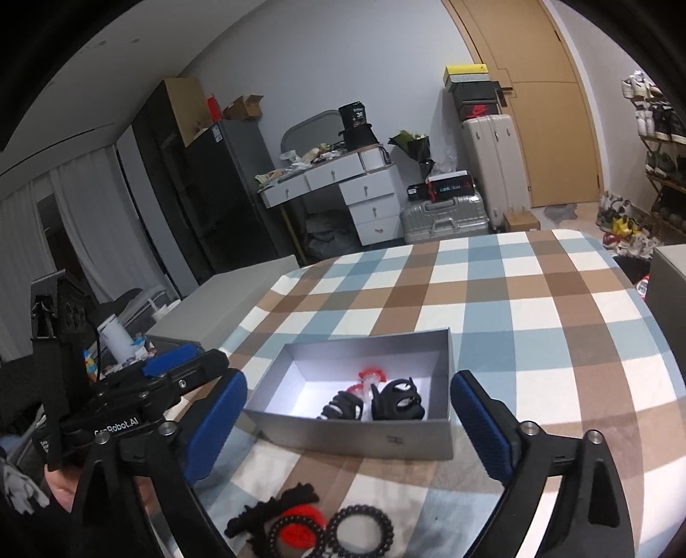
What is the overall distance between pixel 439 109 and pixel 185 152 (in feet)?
6.849

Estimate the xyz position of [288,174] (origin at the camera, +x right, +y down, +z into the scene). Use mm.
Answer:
(-432, -858, 1668)

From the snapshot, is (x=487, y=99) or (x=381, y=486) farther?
(x=487, y=99)

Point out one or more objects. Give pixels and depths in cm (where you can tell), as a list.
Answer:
- grey open box [365,434]: 17.7 cm
- black coil ring [365,530]
- black scrunchie [275,507]: 16.6 cm

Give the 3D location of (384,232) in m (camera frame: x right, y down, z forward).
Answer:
(0.230, -0.435, 1.710)

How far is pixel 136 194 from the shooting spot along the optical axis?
2162 millimetres

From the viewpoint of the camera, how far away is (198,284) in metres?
2.638

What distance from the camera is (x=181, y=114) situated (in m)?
1.610

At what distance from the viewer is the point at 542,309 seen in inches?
10.61

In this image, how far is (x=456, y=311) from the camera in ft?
1.106

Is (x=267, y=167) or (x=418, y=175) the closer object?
(x=418, y=175)

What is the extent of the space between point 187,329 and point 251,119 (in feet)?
7.074

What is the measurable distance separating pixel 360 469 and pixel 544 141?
2287 millimetres

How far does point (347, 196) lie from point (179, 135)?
1.745 meters

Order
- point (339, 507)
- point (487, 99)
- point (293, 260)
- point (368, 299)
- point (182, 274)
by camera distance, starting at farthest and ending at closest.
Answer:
point (182, 274) → point (487, 99) → point (293, 260) → point (368, 299) → point (339, 507)

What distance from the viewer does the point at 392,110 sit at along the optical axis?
1599mm

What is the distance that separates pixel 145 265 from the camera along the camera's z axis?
2.579 meters

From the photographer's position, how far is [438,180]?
3.985ft
